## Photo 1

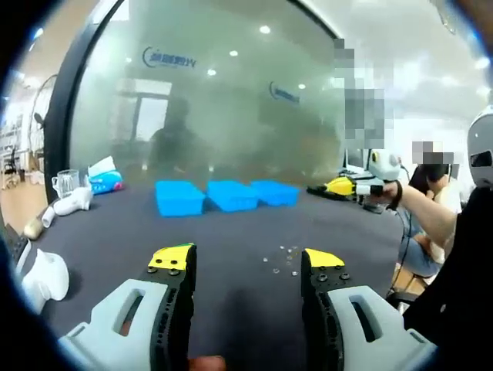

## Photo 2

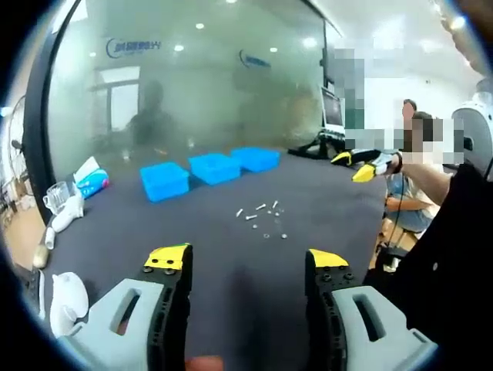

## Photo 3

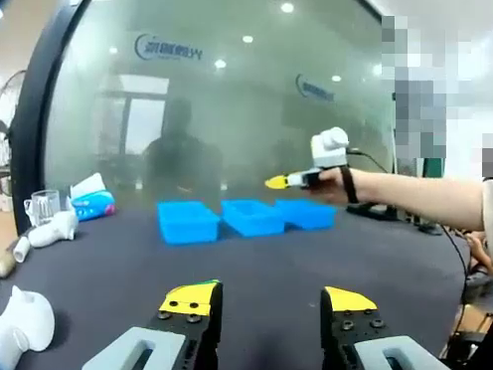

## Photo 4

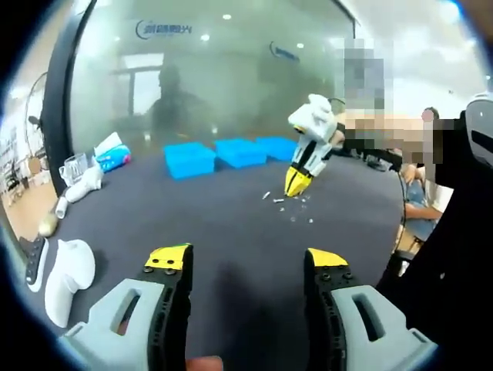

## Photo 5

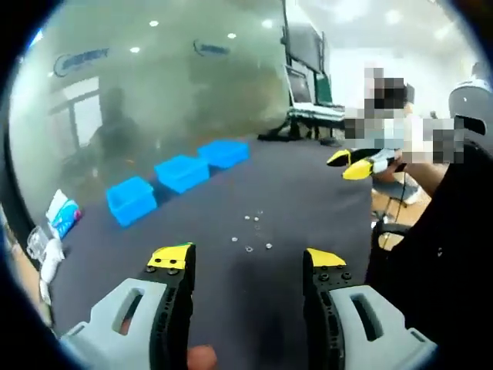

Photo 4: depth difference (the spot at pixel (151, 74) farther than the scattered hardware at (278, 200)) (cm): 10.8
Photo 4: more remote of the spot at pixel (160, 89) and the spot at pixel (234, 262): spot at pixel (160, 89)
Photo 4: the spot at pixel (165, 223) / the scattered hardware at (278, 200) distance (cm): 21.3
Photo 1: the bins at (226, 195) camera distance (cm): 44.7
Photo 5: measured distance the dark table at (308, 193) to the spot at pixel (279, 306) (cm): 25.6
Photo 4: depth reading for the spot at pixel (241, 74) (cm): 62.7
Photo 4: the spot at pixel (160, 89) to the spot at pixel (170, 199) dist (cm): 45.8
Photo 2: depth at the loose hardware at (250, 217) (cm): 32.0
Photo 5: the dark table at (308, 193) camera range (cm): 35.2
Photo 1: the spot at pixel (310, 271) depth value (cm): 7.8
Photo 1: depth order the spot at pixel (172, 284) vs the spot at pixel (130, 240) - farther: spot at pixel (130, 240)
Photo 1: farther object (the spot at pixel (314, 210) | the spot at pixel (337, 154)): spot at pixel (337, 154)
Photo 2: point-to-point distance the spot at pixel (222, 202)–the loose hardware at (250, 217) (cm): 8.8
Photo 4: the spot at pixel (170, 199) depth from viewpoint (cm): 29.3
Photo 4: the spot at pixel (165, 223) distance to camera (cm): 23.0
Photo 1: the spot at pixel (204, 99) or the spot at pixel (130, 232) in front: spot at pixel (130, 232)
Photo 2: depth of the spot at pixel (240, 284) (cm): 17.6
